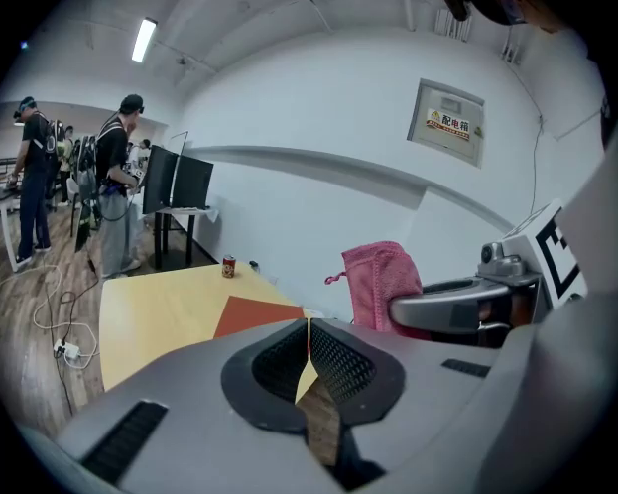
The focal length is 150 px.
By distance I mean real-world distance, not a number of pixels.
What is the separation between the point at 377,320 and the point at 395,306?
0.027 m

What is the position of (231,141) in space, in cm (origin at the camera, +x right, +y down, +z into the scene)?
(-84.9, -116.3, 132.8)

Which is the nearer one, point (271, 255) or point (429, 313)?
point (429, 313)

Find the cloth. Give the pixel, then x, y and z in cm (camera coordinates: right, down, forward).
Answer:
(381, 282), at (7.1, 3.5, 13.6)

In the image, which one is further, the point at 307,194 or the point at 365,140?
the point at 307,194

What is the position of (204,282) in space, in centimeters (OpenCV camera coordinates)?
(-39.8, 13.6, 49.7)

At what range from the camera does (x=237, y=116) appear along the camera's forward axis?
1.289 metres

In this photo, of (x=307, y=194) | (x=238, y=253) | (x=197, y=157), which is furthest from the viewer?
(x=197, y=157)

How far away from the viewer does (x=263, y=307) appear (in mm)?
467

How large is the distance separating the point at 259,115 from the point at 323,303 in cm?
185.0

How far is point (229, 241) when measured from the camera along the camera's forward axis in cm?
164.0

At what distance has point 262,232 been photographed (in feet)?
4.591

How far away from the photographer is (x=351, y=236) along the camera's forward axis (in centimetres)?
103.8

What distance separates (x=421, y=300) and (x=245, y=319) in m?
0.431

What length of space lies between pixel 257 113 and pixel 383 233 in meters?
1.624

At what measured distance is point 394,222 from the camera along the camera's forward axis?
90.6 cm

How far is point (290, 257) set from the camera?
1.279 m

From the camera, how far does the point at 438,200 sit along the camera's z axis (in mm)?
689

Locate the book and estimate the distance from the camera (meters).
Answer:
(259, 314), 0.428 meters
